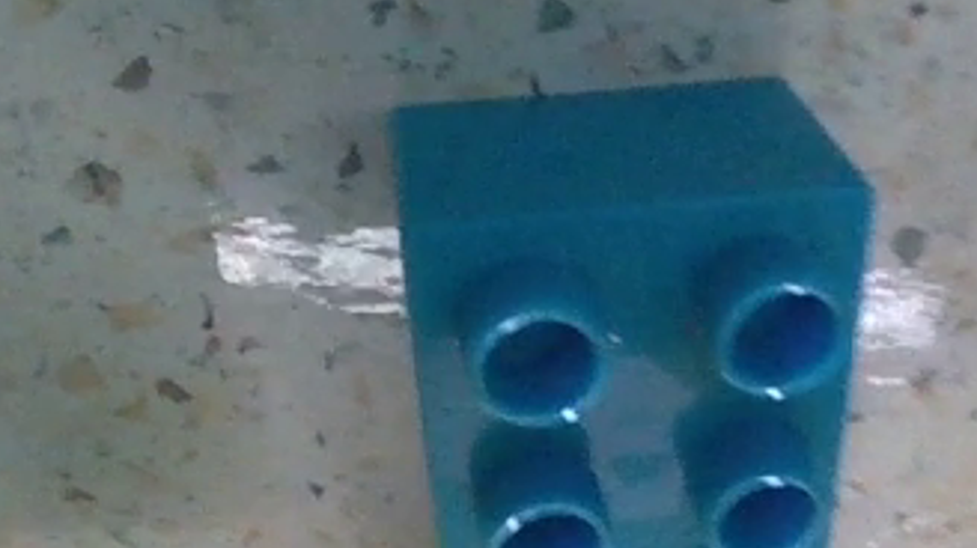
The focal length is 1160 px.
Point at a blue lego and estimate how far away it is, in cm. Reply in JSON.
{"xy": [635, 260], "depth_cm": 7.5}
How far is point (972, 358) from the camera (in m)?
0.112
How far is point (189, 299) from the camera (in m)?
0.093
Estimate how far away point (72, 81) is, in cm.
8.1
